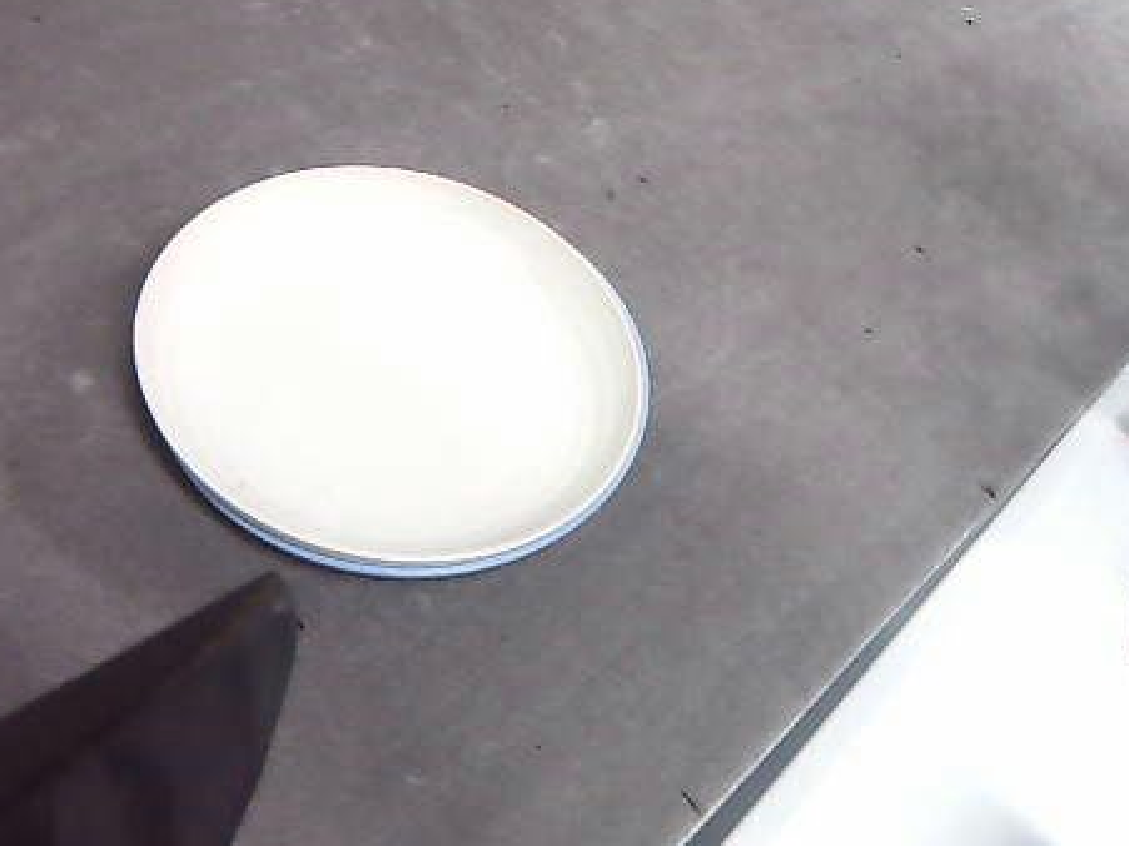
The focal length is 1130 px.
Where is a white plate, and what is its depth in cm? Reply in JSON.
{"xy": [391, 374], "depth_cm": 48.8}
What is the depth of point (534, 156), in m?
0.609
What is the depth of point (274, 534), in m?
0.429
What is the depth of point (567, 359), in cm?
52.1
